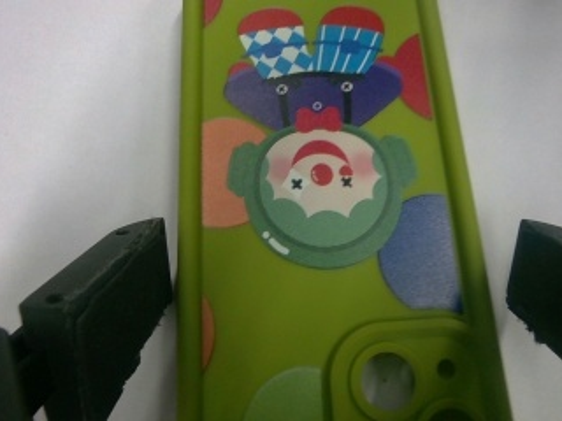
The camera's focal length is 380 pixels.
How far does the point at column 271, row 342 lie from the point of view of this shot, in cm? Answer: 8 centimeters
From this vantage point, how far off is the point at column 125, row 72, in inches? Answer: 5 inches
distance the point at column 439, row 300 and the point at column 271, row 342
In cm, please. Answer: 4 centimeters
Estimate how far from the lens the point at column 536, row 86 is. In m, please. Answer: 0.11 meters
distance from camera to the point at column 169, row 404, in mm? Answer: 99 millimeters
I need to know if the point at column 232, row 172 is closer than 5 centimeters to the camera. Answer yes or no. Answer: no
